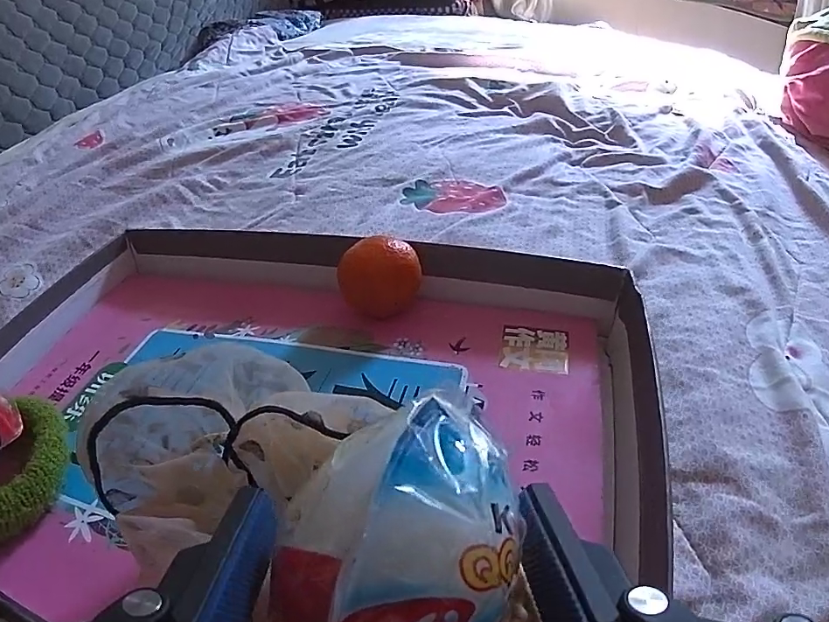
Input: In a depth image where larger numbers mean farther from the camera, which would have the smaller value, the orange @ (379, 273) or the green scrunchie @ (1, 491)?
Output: The green scrunchie
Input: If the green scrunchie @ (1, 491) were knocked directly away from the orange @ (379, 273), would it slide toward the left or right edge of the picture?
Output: Left
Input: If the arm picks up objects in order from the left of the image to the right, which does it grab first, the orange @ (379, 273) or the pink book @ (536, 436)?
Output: The orange
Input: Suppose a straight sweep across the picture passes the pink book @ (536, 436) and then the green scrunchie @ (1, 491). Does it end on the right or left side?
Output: Left
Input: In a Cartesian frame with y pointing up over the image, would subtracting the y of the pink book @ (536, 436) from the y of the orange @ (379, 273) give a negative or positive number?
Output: Positive
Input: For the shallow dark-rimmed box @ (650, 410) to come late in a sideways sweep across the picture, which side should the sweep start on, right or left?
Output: Left
